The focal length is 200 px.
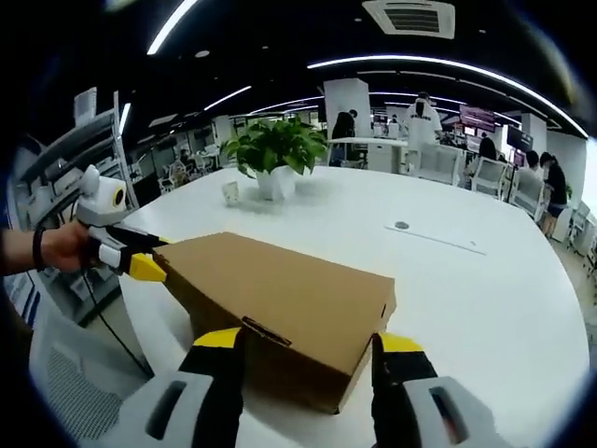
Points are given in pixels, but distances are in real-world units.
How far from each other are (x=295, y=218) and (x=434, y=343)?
0.47 metres

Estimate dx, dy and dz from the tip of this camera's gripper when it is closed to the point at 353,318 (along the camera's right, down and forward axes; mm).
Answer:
(21, -1, 0)

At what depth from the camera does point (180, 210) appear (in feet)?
2.60

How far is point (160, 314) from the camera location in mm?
290

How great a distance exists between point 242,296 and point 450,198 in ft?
2.73

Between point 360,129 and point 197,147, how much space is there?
16.669ft

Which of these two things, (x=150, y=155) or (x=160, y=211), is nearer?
(x=160, y=211)

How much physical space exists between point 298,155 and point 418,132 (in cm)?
226.9

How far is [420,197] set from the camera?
652 mm

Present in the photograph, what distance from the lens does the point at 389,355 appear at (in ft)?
0.25

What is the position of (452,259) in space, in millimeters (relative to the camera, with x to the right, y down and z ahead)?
(324, 41, 349)

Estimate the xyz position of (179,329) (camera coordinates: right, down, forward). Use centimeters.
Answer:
(-22.0, 15.5, 26.3)

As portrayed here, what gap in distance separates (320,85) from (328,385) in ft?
21.07

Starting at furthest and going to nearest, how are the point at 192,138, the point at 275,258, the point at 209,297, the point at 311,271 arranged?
1. the point at 192,138
2. the point at 275,258
3. the point at 311,271
4. the point at 209,297

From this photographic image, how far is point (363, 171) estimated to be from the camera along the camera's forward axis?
1021 mm

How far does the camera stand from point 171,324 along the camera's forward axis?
27.2cm

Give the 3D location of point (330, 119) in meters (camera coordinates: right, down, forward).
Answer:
(0.662, -3.402, 4.727)

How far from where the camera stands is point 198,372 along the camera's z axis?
5.9 centimetres

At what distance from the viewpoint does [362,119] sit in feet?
14.84

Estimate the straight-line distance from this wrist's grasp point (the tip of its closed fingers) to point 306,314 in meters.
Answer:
0.01

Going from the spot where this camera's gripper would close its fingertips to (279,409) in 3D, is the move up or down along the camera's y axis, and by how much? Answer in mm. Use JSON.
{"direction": "down", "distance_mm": 142}

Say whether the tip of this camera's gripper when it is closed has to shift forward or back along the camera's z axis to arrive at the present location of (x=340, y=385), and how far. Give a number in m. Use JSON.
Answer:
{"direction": "back", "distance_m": 0.037}

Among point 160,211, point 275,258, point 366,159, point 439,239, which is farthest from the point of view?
point 366,159

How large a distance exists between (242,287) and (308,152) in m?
0.60

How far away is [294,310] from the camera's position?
0.14m

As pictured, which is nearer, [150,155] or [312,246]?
[312,246]

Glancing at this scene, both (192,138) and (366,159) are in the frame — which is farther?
(192,138)
